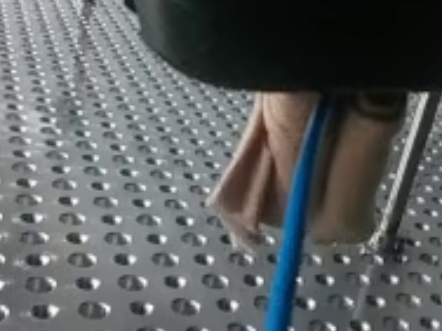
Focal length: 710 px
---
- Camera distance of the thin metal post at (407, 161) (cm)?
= 28.4
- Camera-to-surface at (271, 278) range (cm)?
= 26.5
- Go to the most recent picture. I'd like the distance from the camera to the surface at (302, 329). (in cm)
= 23.4
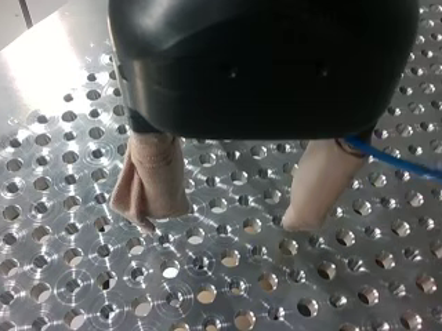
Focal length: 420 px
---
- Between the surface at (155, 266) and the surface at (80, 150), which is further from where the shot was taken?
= surface at (80, 150)
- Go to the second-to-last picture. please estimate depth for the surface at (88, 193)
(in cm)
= 29.6
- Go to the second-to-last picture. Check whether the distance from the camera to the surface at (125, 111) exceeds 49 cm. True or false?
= false
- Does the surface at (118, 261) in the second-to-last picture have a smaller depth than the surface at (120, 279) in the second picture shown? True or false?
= false
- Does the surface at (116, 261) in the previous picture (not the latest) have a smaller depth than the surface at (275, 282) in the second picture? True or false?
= false
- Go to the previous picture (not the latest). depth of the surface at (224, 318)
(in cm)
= 23.4
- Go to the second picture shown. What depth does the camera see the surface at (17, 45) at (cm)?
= 26.8
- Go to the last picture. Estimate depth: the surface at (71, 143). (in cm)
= 22.8
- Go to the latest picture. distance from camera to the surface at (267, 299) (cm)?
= 18.5
